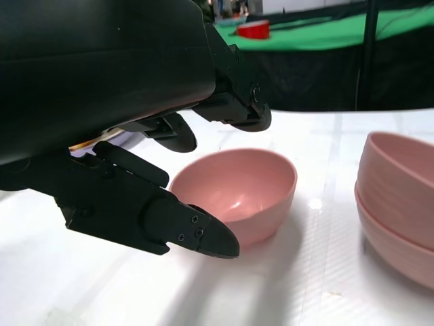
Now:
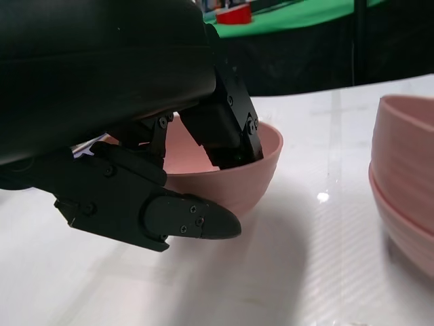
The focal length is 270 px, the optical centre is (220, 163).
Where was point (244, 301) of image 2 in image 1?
[251, 272]
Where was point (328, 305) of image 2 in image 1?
[314, 279]
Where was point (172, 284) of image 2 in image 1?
[194, 257]
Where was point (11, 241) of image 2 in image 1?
[49, 212]
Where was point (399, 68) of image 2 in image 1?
[398, 98]
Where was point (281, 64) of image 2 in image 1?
[292, 81]
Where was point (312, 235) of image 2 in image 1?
[307, 230]
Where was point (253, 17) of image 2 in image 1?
[271, 33]
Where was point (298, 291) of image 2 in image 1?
[292, 269]
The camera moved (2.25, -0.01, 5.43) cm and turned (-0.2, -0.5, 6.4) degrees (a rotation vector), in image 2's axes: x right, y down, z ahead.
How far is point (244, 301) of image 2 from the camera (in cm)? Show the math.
Match in image 1: (251, 272)
Lens distortion: small
Without the rotation = (251, 272) rotated by (0.2, 0.5, -6.4) degrees = (265, 267)
Shift in y = 267 - 301 = -34 px
Pixels from centre = 267 - 163 = 104 px
Depth = (focal length · move down - pixels from centre · move ahead) / shift = (270 · (-0.01) - 104 · 5.43) / (-34) = (-2.7 - 564.72) / (-34) = -567.42 / (-34) = 16.7 cm
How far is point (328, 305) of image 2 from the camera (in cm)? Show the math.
Match in image 1: (314, 279)
Lens distortion: small
Without the rotation = (314, 279) rotated by (0.2, 0.5, -6.4) degrees = (329, 267)
Shift in y = 267 - 305 = -38 px
Pixels from centre = 267 - 163 = 104 px
Depth = (focal length · move down - pixels from centre · move ahead) / shift = (270 · (-0.01) - 104 · 5.43) / (-38) = (-2.7 - 564.72) / (-38) = -567.42 / (-38) = 14.9 cm
